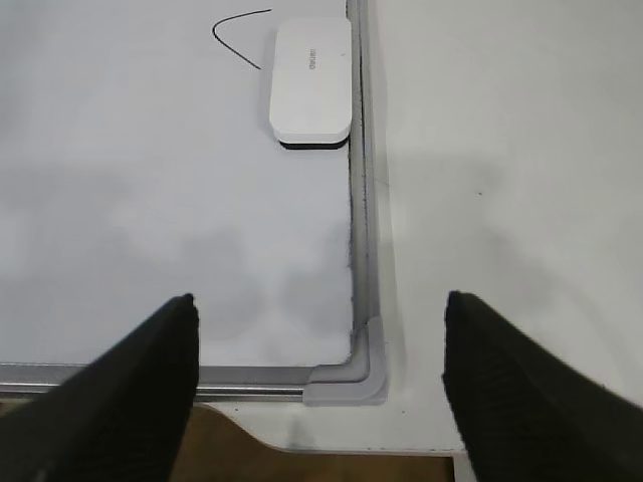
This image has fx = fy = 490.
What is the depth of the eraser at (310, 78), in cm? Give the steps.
Actual span ≈ 6.2 cm
Edges: (271, 78), (351, 78)
Span in pixels = 351 - 271 = 80 px
Depth = focal length · actual span / span in pixels = 490 · 6.2 / 80 = 38.0 cm
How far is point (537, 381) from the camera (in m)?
0.080
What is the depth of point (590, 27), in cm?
45.3
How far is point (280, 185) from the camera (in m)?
0.364
